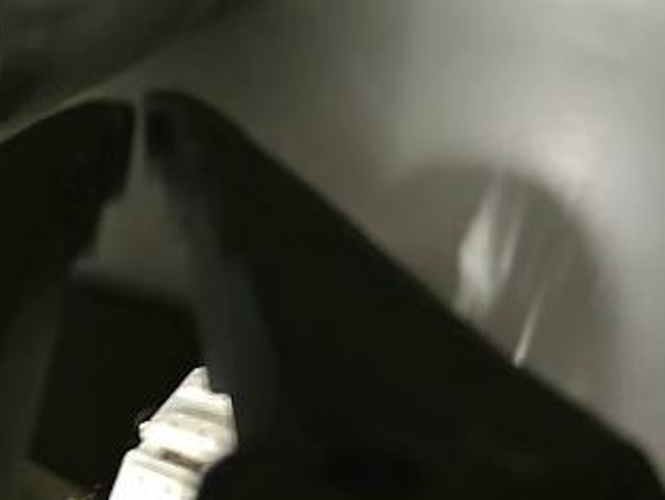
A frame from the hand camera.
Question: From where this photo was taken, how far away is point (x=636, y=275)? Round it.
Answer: Measured from the camera, point (x=636, y=275) is 8 inches away.

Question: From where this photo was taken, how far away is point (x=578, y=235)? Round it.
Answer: Measured from the camera, point (x=578, y=235) is 9 inches away.

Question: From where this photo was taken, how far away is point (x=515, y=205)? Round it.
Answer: Measured from the camera, point (x=515, y=205) is 9 inches away.

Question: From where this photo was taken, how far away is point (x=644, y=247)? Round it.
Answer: Measured from the camera, point (x=644, y=247) is 8 inches away.

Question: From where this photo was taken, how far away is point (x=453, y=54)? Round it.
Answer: Measured from the camera, point (x=453, y=54) is 9 inches away.

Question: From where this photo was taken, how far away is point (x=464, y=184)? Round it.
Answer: Measured from the camera, point (x=464, y=184) is 9 inches away.

